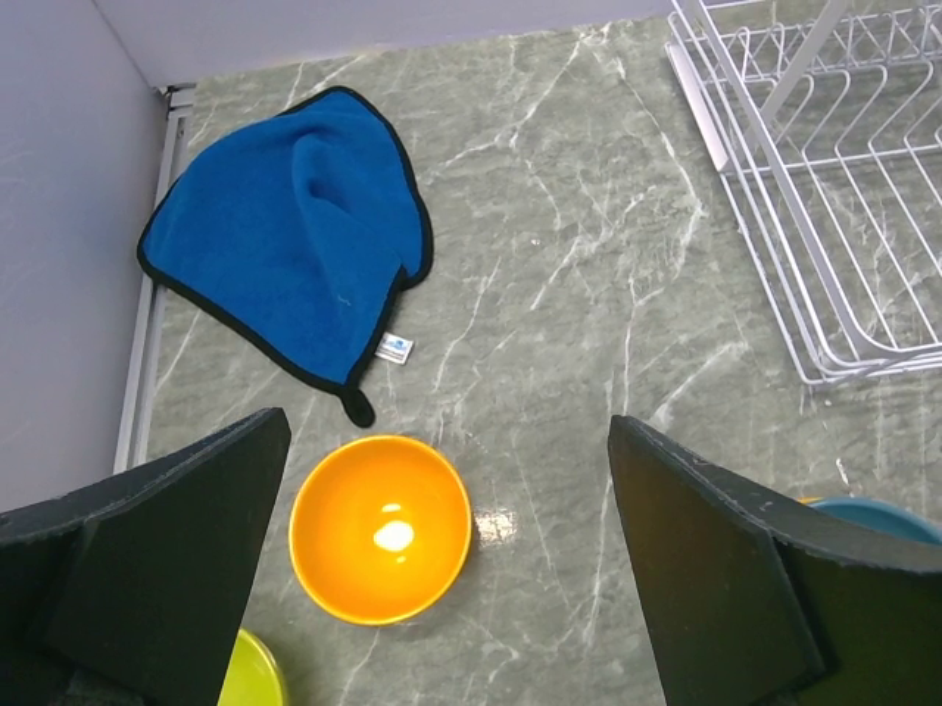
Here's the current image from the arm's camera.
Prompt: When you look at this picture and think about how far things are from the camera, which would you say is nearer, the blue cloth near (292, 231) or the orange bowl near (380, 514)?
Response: the orange bowl

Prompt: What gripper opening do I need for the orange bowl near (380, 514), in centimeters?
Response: 11.1 cm

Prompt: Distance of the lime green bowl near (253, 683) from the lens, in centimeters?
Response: 34.1 cm

